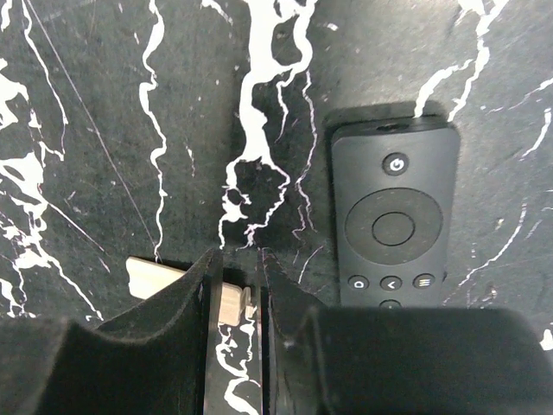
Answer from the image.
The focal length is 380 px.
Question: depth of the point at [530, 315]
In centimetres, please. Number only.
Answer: 16.2

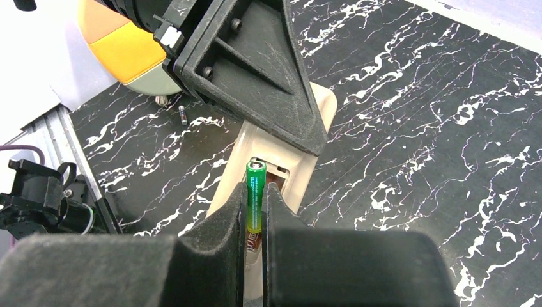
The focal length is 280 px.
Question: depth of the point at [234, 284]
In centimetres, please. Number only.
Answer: 8.0

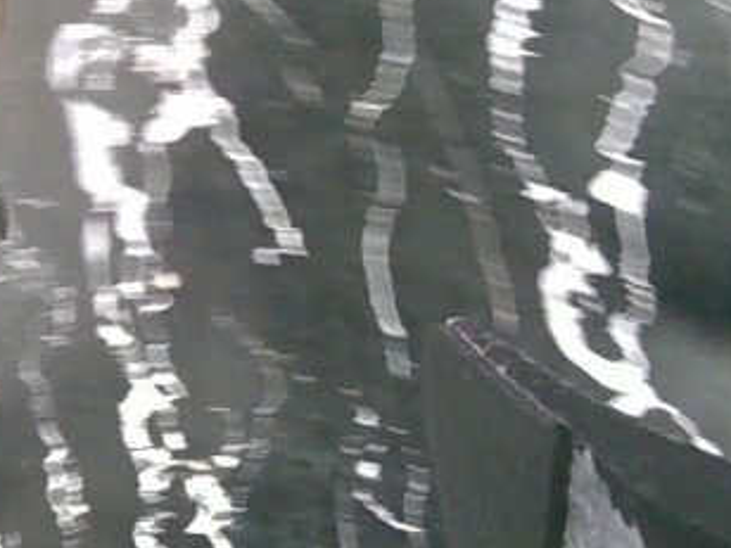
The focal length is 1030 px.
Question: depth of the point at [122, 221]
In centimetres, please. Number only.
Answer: 27.8

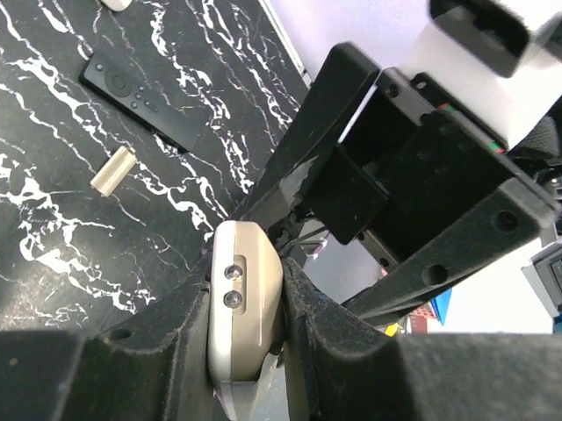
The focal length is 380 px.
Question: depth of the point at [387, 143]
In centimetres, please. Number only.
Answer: 18.7

